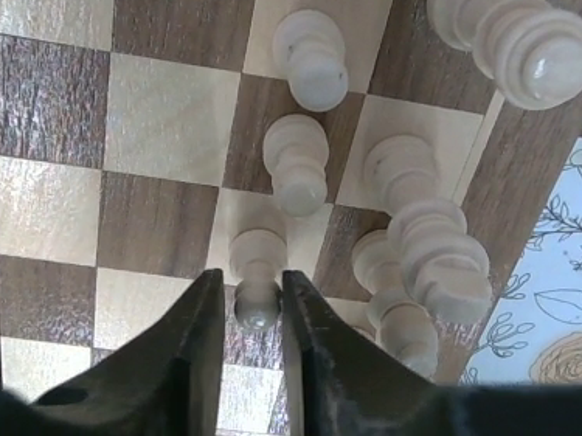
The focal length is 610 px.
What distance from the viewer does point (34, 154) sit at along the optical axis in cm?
14.6

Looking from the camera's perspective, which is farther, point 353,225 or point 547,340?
point 547,340

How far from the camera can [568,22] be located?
94 mm

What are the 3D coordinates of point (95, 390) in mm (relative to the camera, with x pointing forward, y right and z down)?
(77, -25, 22)

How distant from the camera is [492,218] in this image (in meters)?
0.165

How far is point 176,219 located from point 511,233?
0.091 metres

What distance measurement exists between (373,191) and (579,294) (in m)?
0.106

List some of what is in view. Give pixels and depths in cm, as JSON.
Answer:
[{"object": "upright pale pawn", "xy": [255, 258], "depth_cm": 15.7}]

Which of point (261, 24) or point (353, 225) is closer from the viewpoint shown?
point (261, 24)

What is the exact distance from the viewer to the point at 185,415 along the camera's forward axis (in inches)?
4.10

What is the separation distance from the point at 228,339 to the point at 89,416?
12.0 centimetres

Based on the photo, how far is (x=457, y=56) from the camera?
0.463 ft

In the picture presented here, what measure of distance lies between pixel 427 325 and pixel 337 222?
0.038 m

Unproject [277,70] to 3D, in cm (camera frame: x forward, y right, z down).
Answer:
(14.0, -0.3, -3.4)

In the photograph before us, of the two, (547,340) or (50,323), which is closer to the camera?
(50,323)

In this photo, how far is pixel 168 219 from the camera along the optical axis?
15.9cm

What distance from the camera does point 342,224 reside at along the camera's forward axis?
0.535ft

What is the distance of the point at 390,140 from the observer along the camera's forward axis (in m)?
0.150
